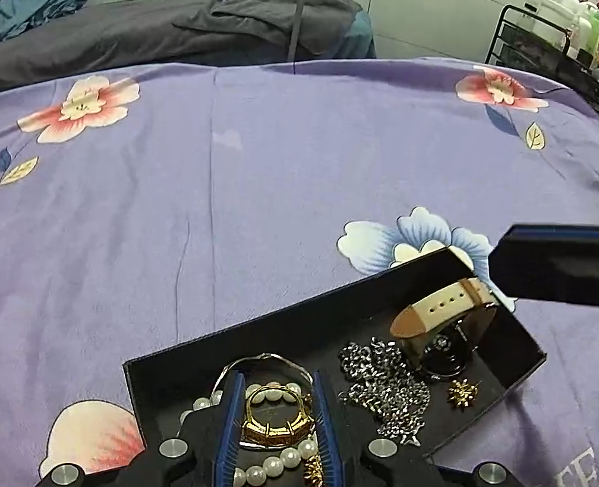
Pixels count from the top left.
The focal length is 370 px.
what depth is the surface at (120, 2) at
116.2cm
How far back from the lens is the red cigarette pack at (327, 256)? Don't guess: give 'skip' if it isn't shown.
skip
Point to a bed, then give the depth in cm. Don't guess: give 'skip' if it isn't shown.
(221, 218), 27.6cm
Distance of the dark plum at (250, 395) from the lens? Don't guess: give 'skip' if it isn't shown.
skip
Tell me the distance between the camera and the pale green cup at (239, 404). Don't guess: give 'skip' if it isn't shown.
skip
At which pixel can you see a shallow black tray, and how far away, in cm? Don't guess: give 'skip' if it isn't shown.
(280, 325), 17.6cm
How far does the surface at (202, 443) lie from the point of view of this shot?
8.1cm
